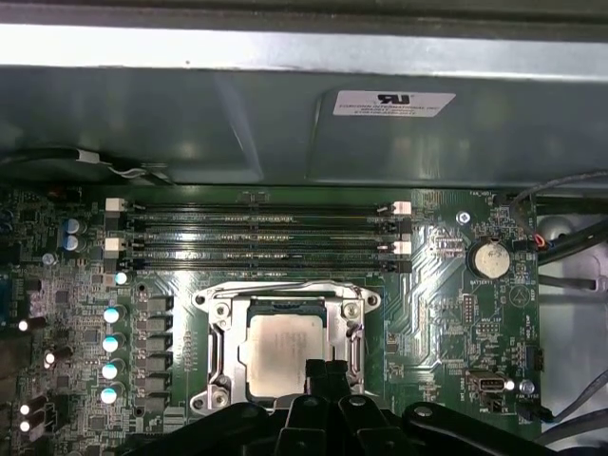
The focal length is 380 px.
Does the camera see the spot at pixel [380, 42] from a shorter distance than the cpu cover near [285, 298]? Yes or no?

yes

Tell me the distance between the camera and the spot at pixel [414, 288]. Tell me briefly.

21.0 cm from the camera.

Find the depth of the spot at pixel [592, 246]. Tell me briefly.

Its depth is about 23.4 cm.

